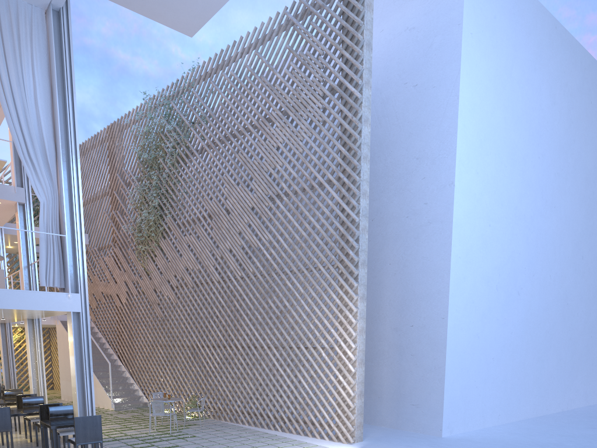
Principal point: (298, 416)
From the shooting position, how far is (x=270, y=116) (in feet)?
15.9

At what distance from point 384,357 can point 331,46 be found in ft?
9.75

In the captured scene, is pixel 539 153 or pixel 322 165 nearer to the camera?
pixel 322 165

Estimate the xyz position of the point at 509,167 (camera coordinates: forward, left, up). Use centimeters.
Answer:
(520, -229, 270)

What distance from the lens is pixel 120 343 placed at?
7535mm

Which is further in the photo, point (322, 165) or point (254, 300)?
point (254, 300)

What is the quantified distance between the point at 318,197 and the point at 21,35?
2764 mm

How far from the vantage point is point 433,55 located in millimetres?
4640

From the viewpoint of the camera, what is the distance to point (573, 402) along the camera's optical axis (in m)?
7.14

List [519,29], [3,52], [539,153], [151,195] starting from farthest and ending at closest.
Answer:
1. [151,195]
2. [539,153]
3. [519,29]
4. [3,52]

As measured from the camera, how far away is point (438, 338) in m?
4.90

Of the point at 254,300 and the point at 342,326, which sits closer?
the point at 342,326

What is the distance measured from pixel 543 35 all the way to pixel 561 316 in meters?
3.21

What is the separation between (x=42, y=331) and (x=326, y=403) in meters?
7.25

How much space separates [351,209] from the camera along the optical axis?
173 inches

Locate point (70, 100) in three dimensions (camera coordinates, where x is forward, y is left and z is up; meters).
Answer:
(4.16, 1.98, 2.74)

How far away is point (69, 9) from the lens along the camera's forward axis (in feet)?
13.4

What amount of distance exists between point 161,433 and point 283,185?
9.29 ft

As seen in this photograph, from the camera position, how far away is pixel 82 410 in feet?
15.1

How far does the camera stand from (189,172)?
5848 millimetres

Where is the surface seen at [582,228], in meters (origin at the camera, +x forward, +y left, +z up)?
(6.60, -3.90, 2.59)

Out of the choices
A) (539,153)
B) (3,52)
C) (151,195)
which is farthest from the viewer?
(151,195)

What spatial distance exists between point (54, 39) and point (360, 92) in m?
2.65
